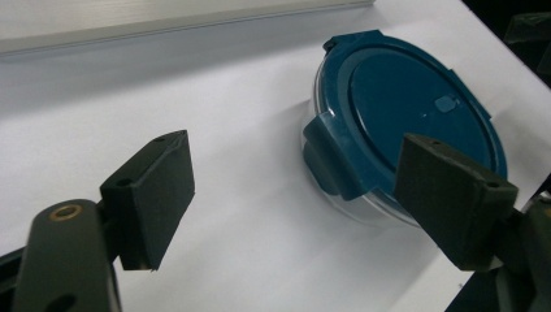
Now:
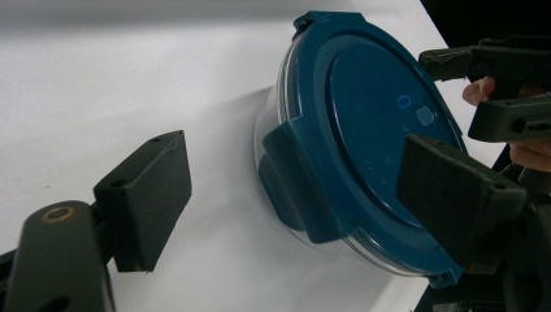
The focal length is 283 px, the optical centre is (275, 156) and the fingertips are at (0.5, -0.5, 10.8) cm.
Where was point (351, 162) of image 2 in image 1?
[371, 142]
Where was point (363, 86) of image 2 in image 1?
[381, 86]
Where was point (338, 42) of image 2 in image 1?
[359, 55]
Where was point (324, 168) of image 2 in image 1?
[348, 146]
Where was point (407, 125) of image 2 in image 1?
[425, 112]
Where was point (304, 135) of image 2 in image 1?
[332, 125]
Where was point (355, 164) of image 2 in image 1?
[375, 143]
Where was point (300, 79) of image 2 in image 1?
[327, 86]
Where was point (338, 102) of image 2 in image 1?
[359, 101]
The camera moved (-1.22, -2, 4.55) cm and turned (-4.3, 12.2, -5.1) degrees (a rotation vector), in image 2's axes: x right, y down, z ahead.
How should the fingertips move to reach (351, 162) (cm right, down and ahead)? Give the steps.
Same point in image 1: (371, 142)
Lens distortion: small
Corrected for the turn = (371, 142) rotated by (4.3, -12.2, 5.1) degrees = (310, 127)
Parallax in x = 310 − 351 = -41 px
Pixels from centre = 310 − 275 = 35 px
Depth = (focal length × move right − pixels from centre × move ahead) ÷ parallax = (283 × (-1.22) − 35 × 4.55) ÷ (-41) = (-345.26 − 159.25) ÷ (-41) = -504.51 ÷ (-41) = 12.3 cm
Right of the camera = (x − centre x) × depth ÷ focal length = (351 − 275) × 12.3 ÷ 283 = 3.3 cm
Down from the camera = (y − centre y) × depth ÷ focal length = (162 − 156) × 12.3 ÷ 283 = 0.3 cm
From the fingertips = (right, down, depth) − fingertips = (3.3, 0.3, 12.3) − (0.5, -0.5, 10.8) = (2.8, 0.8, 1.5) cm
Would the fingertips close on that exact spot? maybe
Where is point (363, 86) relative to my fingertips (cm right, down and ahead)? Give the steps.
Same point in image 1: (381, 86)
Lens distortion: small
Corrected for the turn = (381, 86) rotated by (4.3, -12.2, 5.1) degrees = (324, 74)
Parallax in x = 324 − 363 = -39 px
Pixels from centre = 324 − 275 = 49 px
Depth = (focal length × move right − pixels from centre × move ahead) ÷ parallax = (283 × (-1.22) − 49 × 4.55) ÷ (-39) = (-345.26 − 222.95) ÷ (-39) = -568.21 ÷ (-39) = 14.6 cm
Right of the camera = (x − centre x) × depth ÷ focal length = (363 − 275) × 14.6 ÷ 283 = 4.5 cm
Down from the camera = (y − centre y) × depth ÷ focal length = (86 − 156) × 14.6 ÷ 283 = -3.6 cm
From the fingertips = (right, down, depth) − fingertips = (4.5, -3.6, 14.6) − (0.5, -0.5, 10.8) = (4.0, -3.1, 3.8) cm
Would the fingertips close on that exact spot? no
